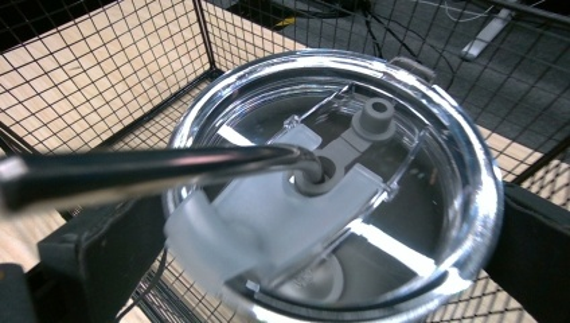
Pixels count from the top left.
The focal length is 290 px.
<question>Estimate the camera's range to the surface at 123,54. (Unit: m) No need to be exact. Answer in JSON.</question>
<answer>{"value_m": 0.39}</answer>
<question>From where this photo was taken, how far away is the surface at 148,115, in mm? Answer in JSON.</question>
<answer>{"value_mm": 321}</answer>
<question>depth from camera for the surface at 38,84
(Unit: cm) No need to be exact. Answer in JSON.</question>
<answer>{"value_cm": 36}</answer>
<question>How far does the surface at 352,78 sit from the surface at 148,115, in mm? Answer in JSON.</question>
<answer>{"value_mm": 264}</answer>
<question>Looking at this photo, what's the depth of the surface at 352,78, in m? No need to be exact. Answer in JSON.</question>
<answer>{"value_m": 0.13}</answer>
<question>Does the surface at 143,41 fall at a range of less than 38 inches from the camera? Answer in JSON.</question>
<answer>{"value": true}</answer>
